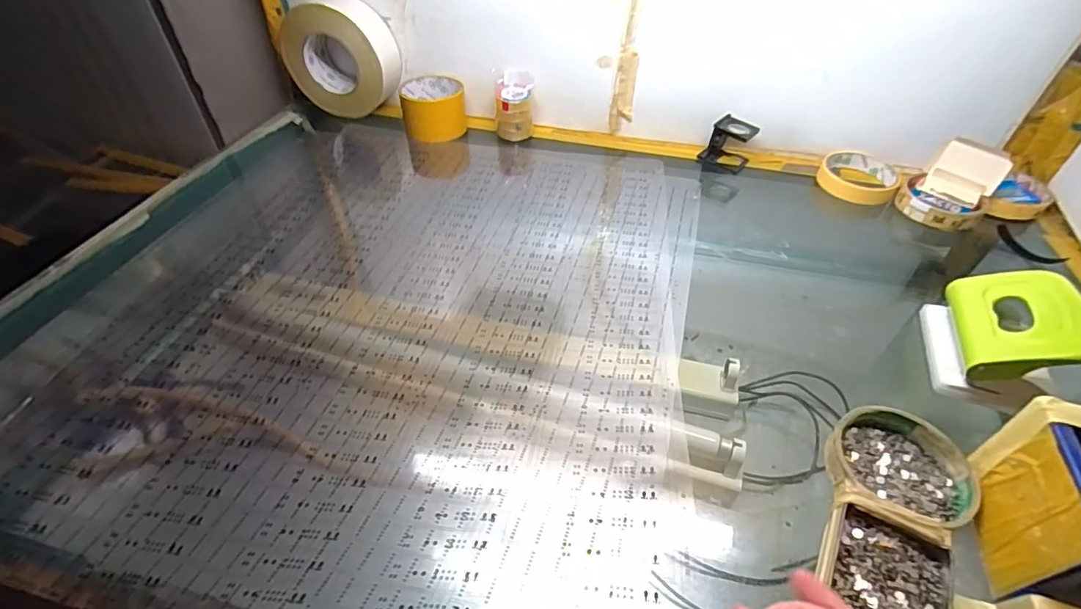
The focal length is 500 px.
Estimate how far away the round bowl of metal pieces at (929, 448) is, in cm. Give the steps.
Edge pixels: (824, 440), (980, 496)
True size ≈ 10.8 cm
Apparent size = √((980 − 824)² + (496 − 440)²) = 166 px
Depth = focal length × true size / apparent size = 500 × 10.8 / 166 = 32.5 cm
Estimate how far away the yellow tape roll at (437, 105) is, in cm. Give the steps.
Edge pixels: (400, 106), (465, 106)
True size ≈ 8.8 cm
Apparent size = 465 − 400 = 65 px
Depth = focal length × true size / apparent size = 500 × 8.8 / 65 = 67.7 cm
